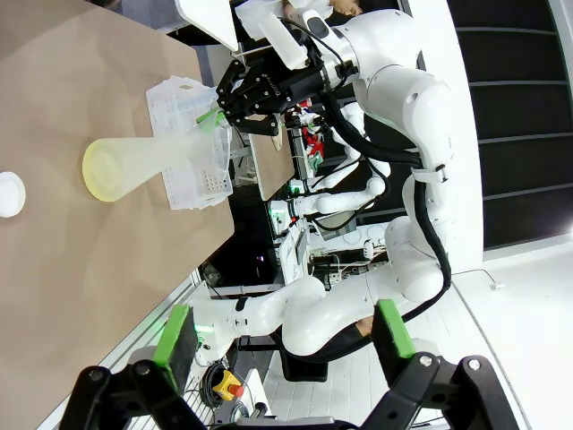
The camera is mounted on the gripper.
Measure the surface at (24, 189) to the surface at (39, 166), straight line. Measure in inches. 1.9 inches.
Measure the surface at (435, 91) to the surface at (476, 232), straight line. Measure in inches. 199.1 inches.
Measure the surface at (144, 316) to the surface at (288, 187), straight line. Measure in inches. 83.6 inches.
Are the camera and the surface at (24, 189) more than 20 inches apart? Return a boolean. False
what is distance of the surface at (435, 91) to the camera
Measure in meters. 0.367 meters.
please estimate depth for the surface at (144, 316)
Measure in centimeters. 52.0 centimeters.
